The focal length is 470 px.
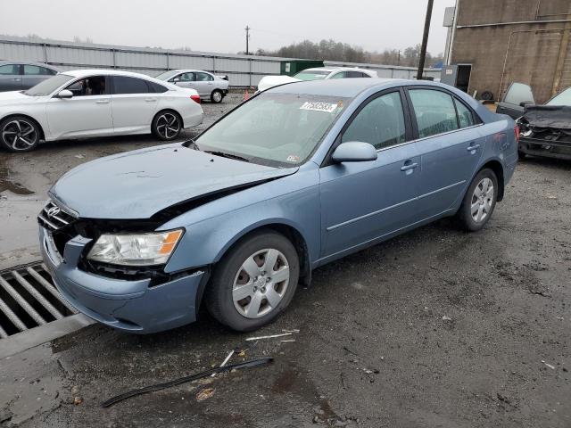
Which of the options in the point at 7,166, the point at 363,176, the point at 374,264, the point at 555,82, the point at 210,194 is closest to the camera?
the point at 210,194

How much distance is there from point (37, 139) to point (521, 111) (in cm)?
998

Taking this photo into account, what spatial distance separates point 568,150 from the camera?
8.18 meters

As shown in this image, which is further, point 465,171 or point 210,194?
point 465,171

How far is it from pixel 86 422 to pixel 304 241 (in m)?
1.70

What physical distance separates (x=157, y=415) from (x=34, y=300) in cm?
197

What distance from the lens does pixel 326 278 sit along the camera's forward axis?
4.01m

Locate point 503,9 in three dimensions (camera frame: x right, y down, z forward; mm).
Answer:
(8676, -8144, 18516)

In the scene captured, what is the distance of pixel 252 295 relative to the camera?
3.06m

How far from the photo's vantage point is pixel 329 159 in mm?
3416

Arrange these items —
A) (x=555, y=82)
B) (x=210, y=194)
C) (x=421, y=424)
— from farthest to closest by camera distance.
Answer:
(x=555, y=82)
(x=210, y=194)
(x=421, y=424)

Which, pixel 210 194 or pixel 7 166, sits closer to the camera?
pixel 210 194

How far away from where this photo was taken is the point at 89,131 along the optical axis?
366 inches

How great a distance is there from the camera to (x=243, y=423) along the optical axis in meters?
2.35

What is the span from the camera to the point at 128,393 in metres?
2.54

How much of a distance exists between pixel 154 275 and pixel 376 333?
1.55 meters

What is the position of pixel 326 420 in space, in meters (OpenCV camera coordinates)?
(0.21, 1.06, 2.38)

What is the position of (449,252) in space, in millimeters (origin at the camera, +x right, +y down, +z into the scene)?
(1620, 384, 4605)

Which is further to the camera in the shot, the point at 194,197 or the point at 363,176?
the point at 363,176

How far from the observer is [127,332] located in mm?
2723

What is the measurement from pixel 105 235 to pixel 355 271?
7.41 ft

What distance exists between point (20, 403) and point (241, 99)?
23.3 metres

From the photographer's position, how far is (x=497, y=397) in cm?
258
